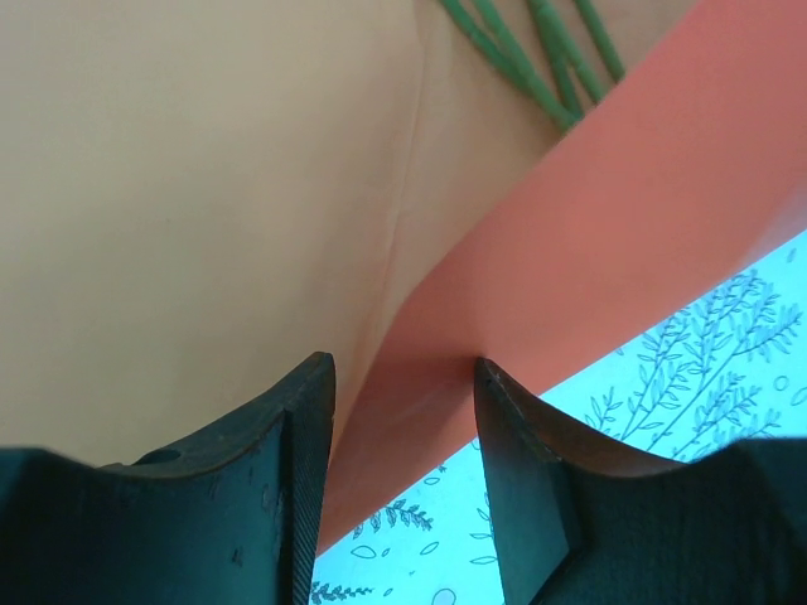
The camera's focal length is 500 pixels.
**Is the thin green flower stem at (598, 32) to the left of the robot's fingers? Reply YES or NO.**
NO

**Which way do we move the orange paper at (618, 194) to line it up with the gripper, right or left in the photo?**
Left

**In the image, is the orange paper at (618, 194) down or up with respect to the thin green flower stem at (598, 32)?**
Down

